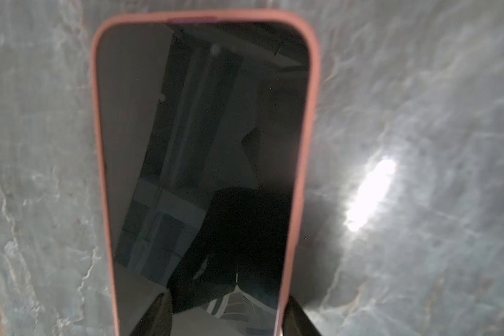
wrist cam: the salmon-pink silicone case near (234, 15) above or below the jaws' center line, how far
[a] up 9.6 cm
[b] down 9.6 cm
[a]
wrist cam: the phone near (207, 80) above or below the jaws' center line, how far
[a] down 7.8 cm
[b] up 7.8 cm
[b]
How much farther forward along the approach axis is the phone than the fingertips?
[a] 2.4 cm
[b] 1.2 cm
[a]
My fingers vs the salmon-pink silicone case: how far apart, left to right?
Right 0.4 cm
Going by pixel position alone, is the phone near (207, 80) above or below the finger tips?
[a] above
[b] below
[a]
